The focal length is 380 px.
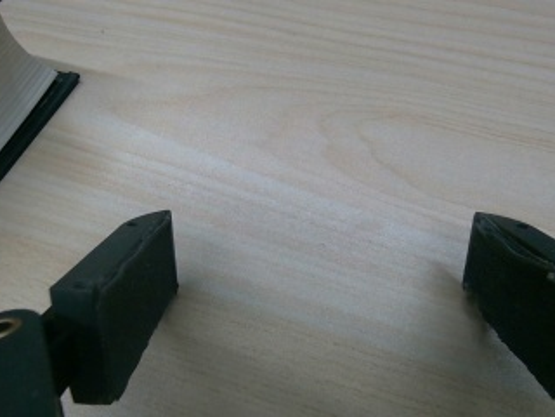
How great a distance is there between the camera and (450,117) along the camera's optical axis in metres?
0.128

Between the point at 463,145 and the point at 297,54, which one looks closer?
the point at 463,145

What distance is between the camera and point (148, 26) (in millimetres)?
156

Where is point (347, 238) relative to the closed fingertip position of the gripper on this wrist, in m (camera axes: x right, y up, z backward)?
(0.009, -0.002, 0.005)

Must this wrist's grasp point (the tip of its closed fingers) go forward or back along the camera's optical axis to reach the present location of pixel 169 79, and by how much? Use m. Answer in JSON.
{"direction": "forward", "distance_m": 0.028}

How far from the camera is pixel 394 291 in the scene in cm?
10.0

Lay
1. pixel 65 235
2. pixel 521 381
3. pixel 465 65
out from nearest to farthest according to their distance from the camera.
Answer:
1. pixel 521 381
2. pixel 65 235
3. pixel 465 65

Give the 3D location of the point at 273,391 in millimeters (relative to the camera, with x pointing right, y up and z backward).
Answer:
(-1, -43, -89)

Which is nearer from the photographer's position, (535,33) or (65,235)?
(65,235)

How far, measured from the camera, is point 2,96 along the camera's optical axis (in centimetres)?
11.9

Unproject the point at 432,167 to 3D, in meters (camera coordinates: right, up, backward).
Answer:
(0.049, 0.013, -0.119)

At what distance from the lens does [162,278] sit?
0.264 ft

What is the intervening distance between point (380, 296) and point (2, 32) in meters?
0.134

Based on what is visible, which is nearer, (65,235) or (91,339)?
(91,339)

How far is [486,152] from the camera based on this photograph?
0.121 metres

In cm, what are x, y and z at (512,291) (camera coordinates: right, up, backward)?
(4.5, -1.6, -7.1)

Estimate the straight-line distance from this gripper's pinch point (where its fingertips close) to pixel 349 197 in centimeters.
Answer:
1.5

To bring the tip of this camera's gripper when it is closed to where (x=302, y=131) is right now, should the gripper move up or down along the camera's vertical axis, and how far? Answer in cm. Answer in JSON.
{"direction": "up", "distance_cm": 3.2}

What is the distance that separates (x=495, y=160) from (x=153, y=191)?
0.357 ft

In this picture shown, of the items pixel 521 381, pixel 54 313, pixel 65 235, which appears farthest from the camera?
pixel 65 235

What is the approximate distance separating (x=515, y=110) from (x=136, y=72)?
13.9 centimetres

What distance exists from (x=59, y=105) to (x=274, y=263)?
3.83 inches

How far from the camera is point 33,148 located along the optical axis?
127 millimetres

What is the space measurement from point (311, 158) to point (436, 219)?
4.2 cm

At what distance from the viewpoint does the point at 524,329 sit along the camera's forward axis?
69 millimetres

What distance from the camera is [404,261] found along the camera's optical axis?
10.4cm

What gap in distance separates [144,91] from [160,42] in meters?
0.027
